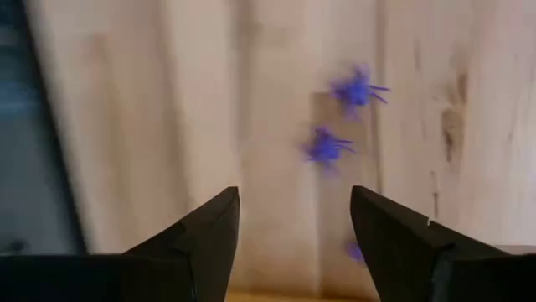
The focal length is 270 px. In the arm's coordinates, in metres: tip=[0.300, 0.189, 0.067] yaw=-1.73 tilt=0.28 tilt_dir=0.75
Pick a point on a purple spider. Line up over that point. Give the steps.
Purple spider: at (327, 147)
Where the gripper would land: (313, 159)
Offset right in the image ≈ 0.008 m
Offset up in the image ≈ 0.008 m
Image right, in the arm's axes = (cos(yaw), sin(yaw)) = (cos(-1.73), sin(-1.73)) = (-0.159, -0.987)
Image up, in the arm's axes = (-sin(yaw), cos(yaw)) = (0.987, -0.159)
Move = offset right × image right + offset up × image up = 0.008 × (-0.159, -0.987) + 0.008 × (0.987, -0.159) = (0.007, -0.009) m
Goal = tip + move = (0.300, 0.189) + (0.007, -0.009) = (0.307, 0.180) m
Length of the move = √(0.007² + (-0.009)²) = 0.011 m
Lined up before the move (within 0.02 m)? 0.011 < 0.02, so yes
